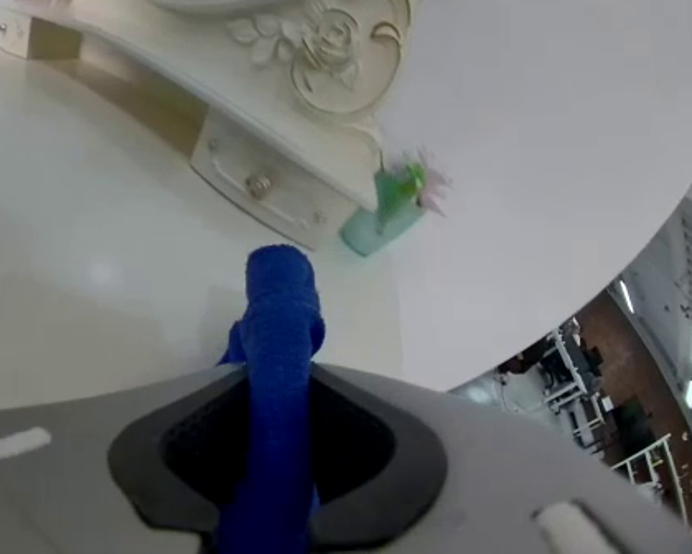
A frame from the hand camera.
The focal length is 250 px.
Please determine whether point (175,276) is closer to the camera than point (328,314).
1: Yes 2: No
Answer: 1
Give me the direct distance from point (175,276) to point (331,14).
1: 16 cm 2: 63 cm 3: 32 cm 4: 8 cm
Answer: 3
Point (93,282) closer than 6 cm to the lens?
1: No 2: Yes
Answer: 1
